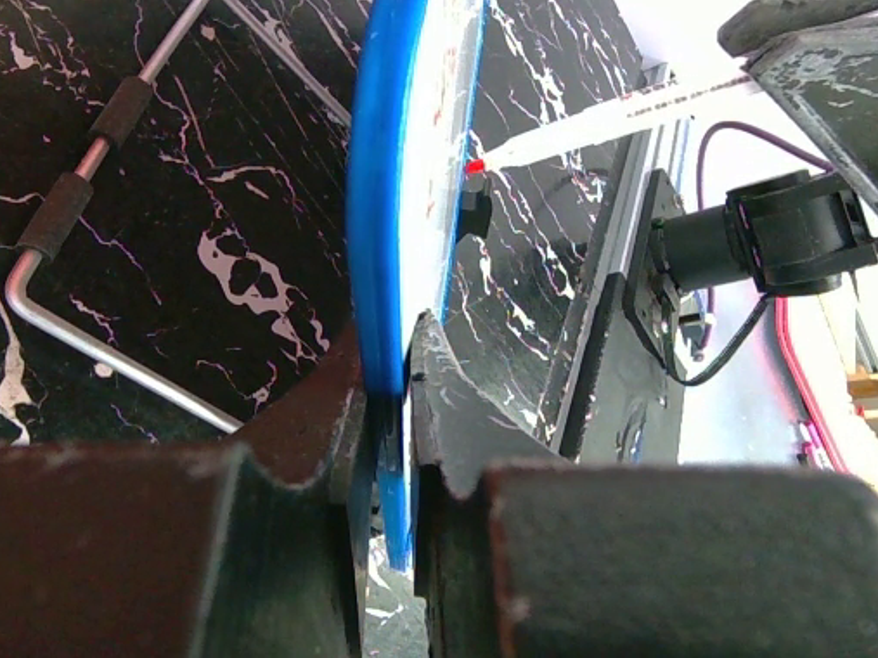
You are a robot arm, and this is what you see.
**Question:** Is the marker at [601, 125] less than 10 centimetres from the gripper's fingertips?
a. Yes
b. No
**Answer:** a

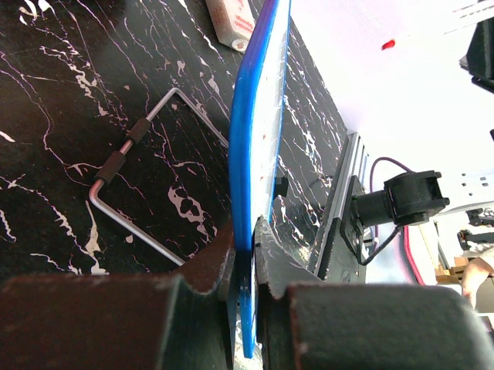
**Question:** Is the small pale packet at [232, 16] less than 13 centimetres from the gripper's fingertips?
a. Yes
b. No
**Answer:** b

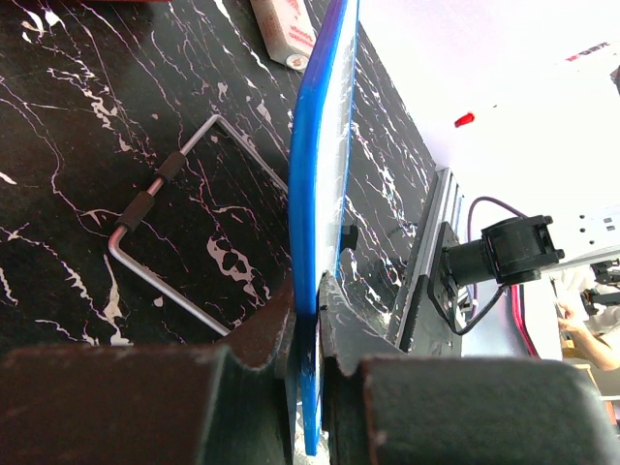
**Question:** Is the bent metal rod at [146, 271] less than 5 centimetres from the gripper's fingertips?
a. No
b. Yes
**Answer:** a

